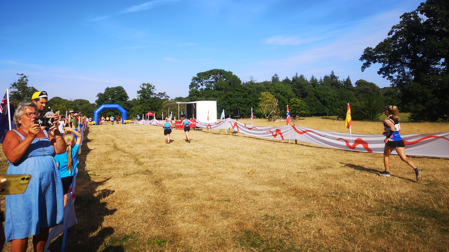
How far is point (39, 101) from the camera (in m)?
3.287
